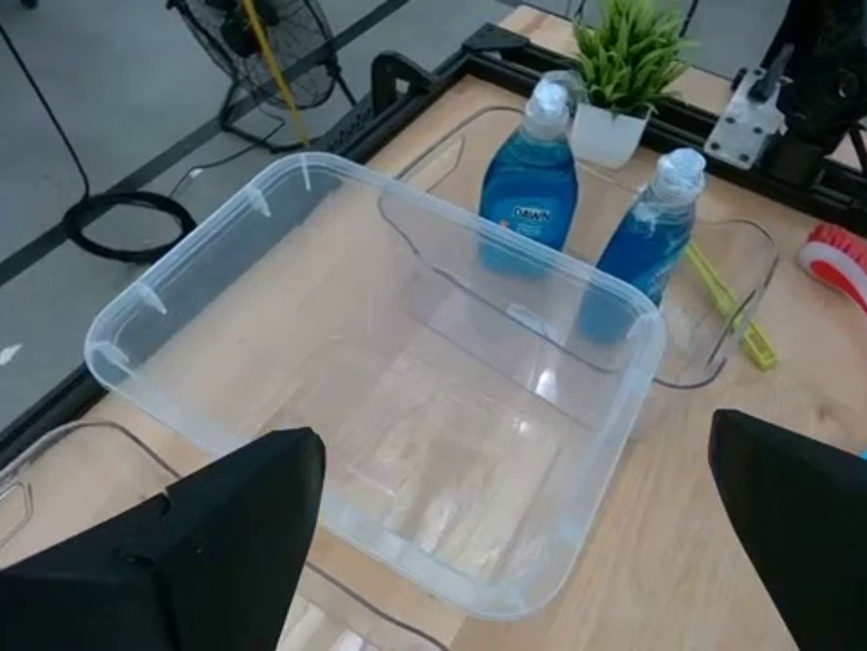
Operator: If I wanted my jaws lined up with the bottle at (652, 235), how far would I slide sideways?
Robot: 11.6 centimetres to the right
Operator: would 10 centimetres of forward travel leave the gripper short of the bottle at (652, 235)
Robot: yes
